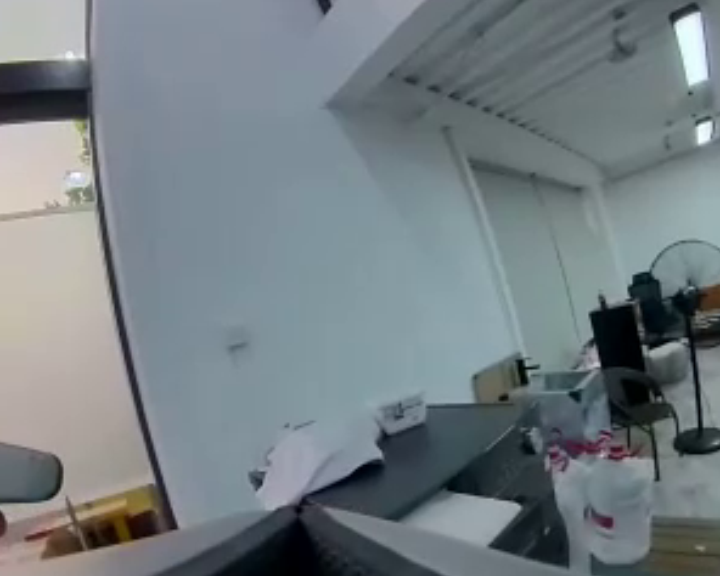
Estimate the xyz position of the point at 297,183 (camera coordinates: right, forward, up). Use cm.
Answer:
(-27.8, 168.1, 48.9)

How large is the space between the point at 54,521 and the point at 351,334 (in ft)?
4.878

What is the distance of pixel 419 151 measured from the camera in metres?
2.377

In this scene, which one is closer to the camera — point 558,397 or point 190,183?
point 190,183

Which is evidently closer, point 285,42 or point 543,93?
point 285,42

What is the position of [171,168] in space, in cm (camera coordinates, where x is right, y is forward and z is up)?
(-72.3, 131.5, 48.7)

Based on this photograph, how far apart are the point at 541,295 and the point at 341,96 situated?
2542 millimetres

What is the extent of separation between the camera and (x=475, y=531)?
46.4cm

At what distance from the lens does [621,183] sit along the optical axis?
16.135 feet

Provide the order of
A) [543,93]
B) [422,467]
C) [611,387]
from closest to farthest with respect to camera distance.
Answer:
1. [422,467]
2. [611,387]
3. [543,93]

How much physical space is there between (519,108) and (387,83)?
1480 millimetres

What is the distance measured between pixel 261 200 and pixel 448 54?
1594mm

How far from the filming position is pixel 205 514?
105.4 cm

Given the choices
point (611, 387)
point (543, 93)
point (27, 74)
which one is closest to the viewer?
point (27, 74)

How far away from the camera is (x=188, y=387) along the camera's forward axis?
45.10 inches

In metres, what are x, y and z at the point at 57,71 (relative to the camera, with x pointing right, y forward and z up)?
(-1.375, 1.292, 1.092)

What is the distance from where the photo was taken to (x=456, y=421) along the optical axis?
899mm

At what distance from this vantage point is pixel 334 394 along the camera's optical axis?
4.919ft

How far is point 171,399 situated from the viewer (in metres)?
1.098

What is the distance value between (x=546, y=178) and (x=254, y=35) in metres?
3.731

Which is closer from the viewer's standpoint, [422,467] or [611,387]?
[422,467]

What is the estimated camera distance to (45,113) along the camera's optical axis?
4.280 ft

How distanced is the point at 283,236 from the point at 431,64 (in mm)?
1605
